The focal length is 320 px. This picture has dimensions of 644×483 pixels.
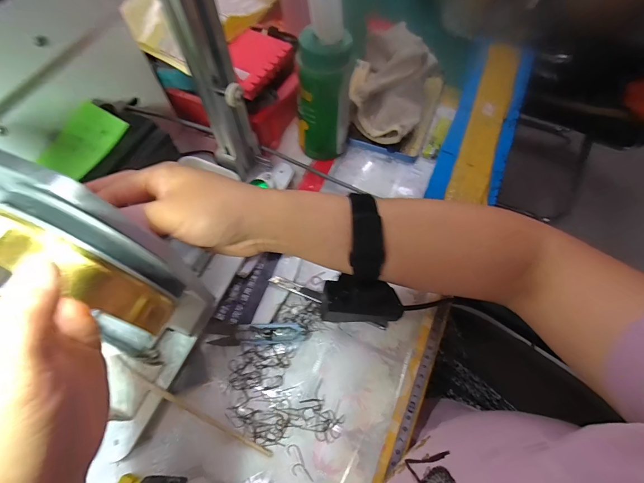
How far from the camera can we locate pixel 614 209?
1.086 meters

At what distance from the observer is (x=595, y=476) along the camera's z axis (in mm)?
160

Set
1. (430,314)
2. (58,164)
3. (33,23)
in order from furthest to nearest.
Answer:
(430,314) > (58,164) > (33,23)

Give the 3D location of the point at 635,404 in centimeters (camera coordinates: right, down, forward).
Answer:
(18.4, 9.5, 18.9)

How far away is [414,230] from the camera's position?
0.252 meters

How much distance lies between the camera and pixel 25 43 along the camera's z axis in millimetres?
225

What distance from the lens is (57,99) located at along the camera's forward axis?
29.4 centimetres

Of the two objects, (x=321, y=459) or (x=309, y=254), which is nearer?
(x=309, y=254)

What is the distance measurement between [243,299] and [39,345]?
0.218 metres

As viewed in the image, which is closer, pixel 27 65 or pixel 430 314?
pixel 27 65

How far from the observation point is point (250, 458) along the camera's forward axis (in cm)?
28.8

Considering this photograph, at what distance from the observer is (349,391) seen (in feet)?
1.033

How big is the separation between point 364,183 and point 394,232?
196mm

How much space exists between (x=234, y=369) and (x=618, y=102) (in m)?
0.971

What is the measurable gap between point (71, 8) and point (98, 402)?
28.2 centimetres

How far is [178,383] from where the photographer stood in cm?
30.8

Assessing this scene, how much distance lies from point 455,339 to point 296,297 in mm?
268

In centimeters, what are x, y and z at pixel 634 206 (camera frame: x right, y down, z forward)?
(100.6, -11.3, 104.1)

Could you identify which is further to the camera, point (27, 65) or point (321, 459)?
point (321, 459)

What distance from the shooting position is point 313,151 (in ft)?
1.412

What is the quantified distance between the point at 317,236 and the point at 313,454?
202 mm

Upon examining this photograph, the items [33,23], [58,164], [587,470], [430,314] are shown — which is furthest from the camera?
[430,314]

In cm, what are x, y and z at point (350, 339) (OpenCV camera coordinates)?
(3.0, 10.2, 33.5)
